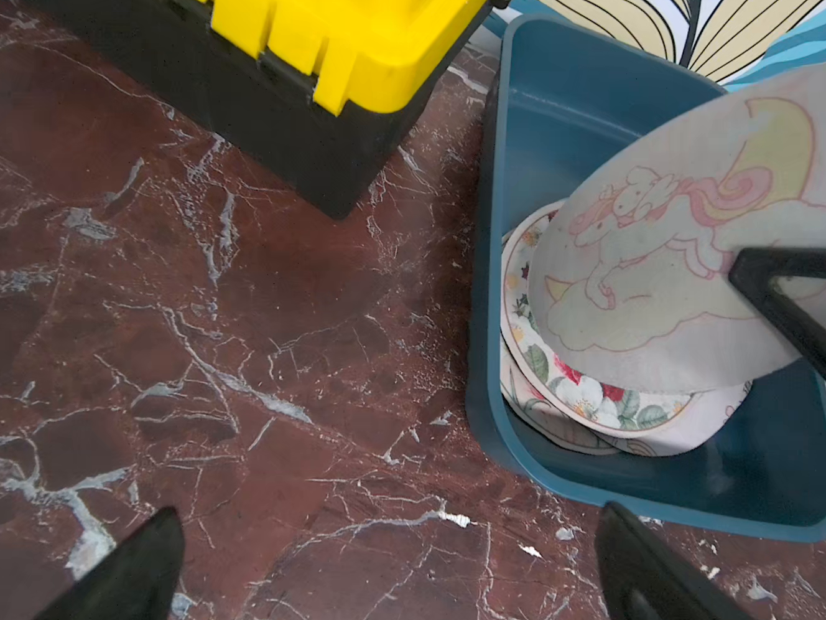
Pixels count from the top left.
Query: How far away along the pointing direction is the pale alpaca-print coaster located at 794,162 from the gripper fingertips? Measure in m. Number only.
Result: 0.107
Query: How far left/right must the TCP travel to sit in line with the pale alpaca-print coaster located at 794,162? Measure in m.
Result: right 0.163
Query: How far should the fingers shift up or down, in the wrist frame, to be in line with the pale alpaca-print coaster located at 794,162? Measure in m.
Result: up 0.053
